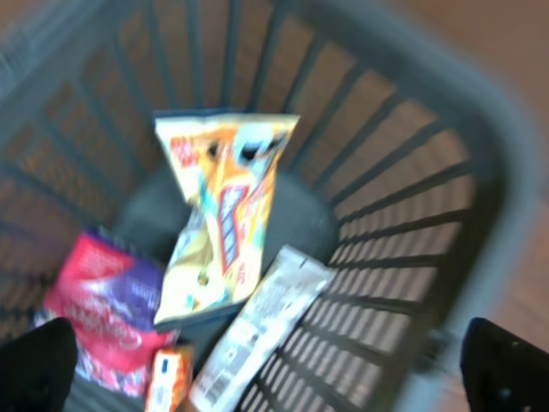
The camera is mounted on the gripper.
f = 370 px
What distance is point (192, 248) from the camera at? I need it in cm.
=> ~37.5 cm
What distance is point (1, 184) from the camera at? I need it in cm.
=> ~23.3 cm
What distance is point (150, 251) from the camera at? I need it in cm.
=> ~42.1 cm
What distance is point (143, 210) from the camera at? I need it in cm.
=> ~43.0 cm
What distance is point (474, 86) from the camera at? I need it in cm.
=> ~22.5 cm
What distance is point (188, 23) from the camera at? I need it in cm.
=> ~27.0 cm
